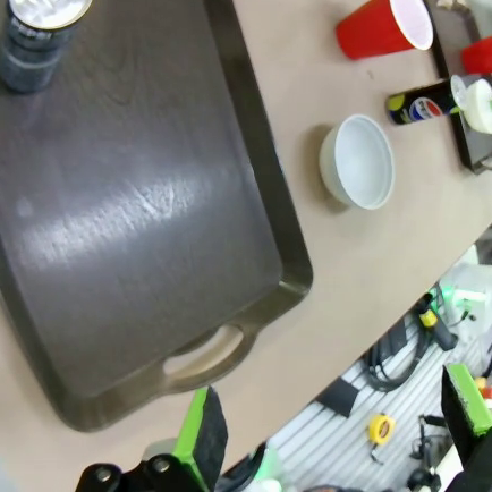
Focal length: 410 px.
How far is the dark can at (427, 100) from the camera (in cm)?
56.9
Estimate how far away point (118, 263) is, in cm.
31.7
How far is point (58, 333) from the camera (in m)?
0.274
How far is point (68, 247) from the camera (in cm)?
28.6
